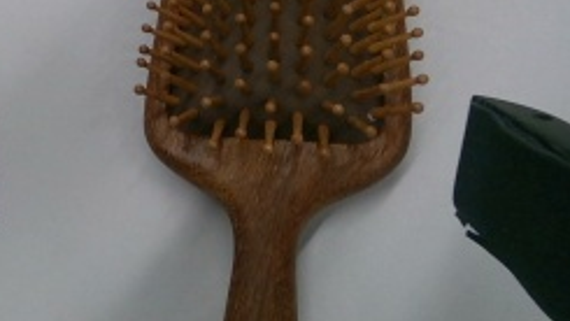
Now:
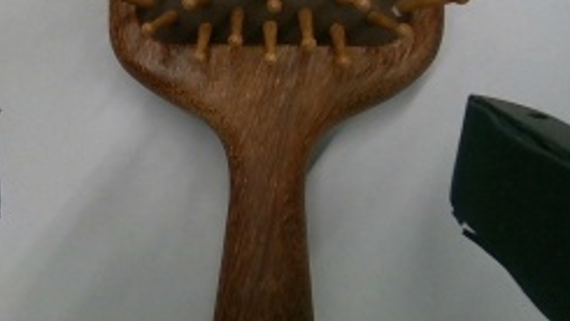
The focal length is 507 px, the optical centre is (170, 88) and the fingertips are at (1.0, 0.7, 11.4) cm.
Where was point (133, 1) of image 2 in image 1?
[164, 99]
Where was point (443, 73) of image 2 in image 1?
[413, 171]
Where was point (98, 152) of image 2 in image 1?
[127, 222]
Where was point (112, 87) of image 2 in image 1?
[143, 168]
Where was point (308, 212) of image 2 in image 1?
[298, 281]
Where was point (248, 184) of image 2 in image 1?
[248, 251]
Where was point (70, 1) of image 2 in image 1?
[113, 98]
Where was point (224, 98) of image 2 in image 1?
[232, 180]
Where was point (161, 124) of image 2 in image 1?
[179, 203]
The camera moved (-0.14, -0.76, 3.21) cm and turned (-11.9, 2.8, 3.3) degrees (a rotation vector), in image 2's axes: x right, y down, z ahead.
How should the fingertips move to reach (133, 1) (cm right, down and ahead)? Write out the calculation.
Match in image 1: (164, 99)
Lens distortion: small
Corrected for the turn = (164, 99) rotated by (11.9, -2.8, -3.3) degrees = (136, -6)
Parallax in y = -6 − 1 = -7 px, too small to triangulate
Depth by eye ≈ 12.2 cm
Right of the camera = (x − centre x) × depth ÷ focal length = (133 − 170) × 12.2 ÷ 507 = -0.9 cm
Down from the camera = (y − centre y) × depth ÷ focal length = (1 − 88) × 12.2 ÷ 507 = -2.1 cm
Offset = (right, down, depth) − fingertips = (-0.9, -2.1, 12.2) − (1.0, 0.7, 11.4) = (-1.9, -2.8, 0.8) cm
Would closing now pinch that exact spot? no
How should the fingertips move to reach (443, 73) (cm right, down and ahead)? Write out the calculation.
Match in image 1: (413, 171)
Lens distortion: small
Corrected for the turn = (413, 171) rotated by (11.9, -2.8, -3.3) degrees = (382, 51)
Parallax in x = 382 − 443 = -61 px
Pixels from centre = 382 − 170 = 212 px
Depth = (focal length × move right − pixels from centre × move ahead) ÷ parallax = (507 × (-0.14) − 212 × 3.21) ÷ (-61) = (-70.98 − 680.52) ÷ (-61) = -751.5 ÷ (-61) = 12.3 cm
Right of the camera = (x − centre x) × depth ÷ focal length = (443 − 170) × 12.3 ÷ 507 = 6.6 cm
Down from the camera = (y − centre y) × depth ÷ focal length = (73 − 88) × 12.3 ÷ 507 = -0.4 cm
Offset = (right, down, depth) − fingertips = (6.6, -0.4, 12.3) − (1.0, 0.7, 11.4) = (5.6, -1.1, 0.9) cm
Would closing now pinch that exact spot? no
